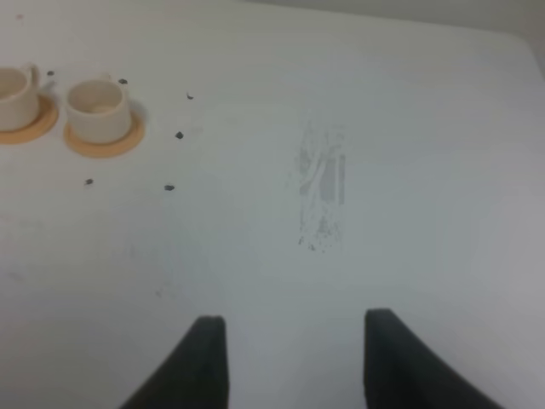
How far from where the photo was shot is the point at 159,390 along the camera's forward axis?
0.279 feet

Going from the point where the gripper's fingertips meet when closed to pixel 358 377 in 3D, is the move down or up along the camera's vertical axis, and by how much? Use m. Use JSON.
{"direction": "down", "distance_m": 0.091}

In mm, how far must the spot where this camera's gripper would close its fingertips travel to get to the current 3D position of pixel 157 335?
280

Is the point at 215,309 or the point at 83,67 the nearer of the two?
the point at 215,309

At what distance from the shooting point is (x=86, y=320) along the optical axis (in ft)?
1.252

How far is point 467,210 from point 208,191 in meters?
0.240

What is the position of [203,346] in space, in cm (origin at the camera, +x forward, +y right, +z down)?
(9.9, -1.3, 2.7)

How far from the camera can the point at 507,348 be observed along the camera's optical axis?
0.393m

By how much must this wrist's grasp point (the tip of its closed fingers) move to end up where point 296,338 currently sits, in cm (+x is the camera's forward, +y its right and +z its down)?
(26.3, 1.4, 6.8)

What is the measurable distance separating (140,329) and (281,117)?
0.890ft

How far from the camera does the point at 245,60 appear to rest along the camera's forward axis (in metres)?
0.611

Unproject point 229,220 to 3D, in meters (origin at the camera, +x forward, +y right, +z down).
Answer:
(0.453, -0.039, 0.013)

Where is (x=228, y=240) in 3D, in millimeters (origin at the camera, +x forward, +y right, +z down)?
(438, -39, 30)

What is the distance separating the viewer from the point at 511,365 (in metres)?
0.384

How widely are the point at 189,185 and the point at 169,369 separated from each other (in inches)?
15.44

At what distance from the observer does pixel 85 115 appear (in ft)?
1.518

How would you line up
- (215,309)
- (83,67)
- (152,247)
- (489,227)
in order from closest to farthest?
(215,309), (152,247), (489,227), (83,67)

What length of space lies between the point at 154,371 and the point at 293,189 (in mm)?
204

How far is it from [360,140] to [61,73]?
1.081 feet

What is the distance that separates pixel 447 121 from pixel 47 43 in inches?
18.07

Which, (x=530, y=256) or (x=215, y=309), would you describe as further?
(x=530, y=256)

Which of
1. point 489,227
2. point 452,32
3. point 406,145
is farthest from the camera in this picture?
point 452,32

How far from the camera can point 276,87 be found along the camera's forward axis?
582mm

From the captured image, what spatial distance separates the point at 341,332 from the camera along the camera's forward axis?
389 millimetres

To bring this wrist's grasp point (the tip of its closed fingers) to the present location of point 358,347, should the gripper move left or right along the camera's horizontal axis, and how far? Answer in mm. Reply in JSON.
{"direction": "right", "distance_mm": 60}

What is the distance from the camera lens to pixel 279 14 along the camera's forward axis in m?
0.681

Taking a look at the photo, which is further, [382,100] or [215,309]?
[382,100]
